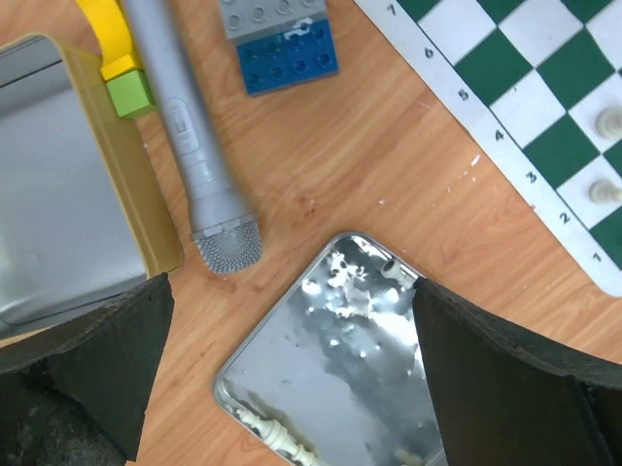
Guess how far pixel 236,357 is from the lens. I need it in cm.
33.8
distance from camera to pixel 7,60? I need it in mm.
276
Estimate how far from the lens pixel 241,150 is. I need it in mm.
311
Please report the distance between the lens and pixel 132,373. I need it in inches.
4.4
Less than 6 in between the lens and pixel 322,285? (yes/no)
no
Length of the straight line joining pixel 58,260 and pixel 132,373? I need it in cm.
27.6
